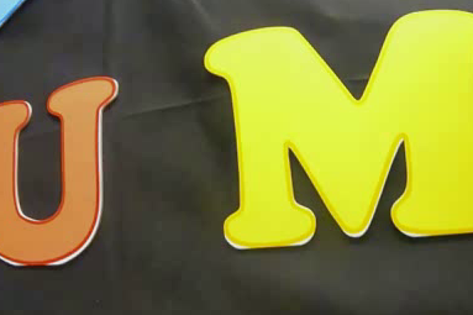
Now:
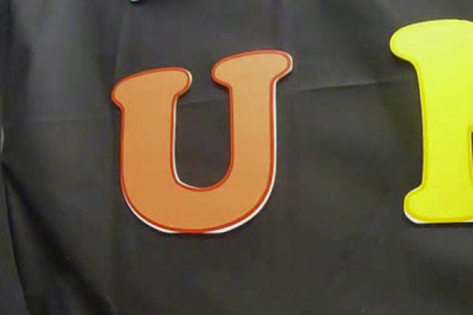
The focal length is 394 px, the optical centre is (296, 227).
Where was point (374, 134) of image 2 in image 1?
[184, 158]
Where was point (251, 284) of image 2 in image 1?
[88, 314]
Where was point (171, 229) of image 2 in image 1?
[17, 261]
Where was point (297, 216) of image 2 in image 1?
[118, 247]
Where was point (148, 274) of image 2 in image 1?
[7, 305]
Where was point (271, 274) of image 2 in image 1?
[103, 305]
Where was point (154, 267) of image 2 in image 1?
[10, 297]
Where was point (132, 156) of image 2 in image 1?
out of view
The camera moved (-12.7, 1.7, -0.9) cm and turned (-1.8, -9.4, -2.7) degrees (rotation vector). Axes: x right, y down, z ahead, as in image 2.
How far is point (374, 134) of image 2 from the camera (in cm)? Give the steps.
Same point in image 1: (184, 158)
Lens distortion: too large to triangulate
Depth by eye ≈ 40.0 cm
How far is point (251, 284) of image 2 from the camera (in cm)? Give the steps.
Same point in image 1: (88, 314)
Lens distortion: too large to triangulate
Depth by eye ≈ 46.3 cm
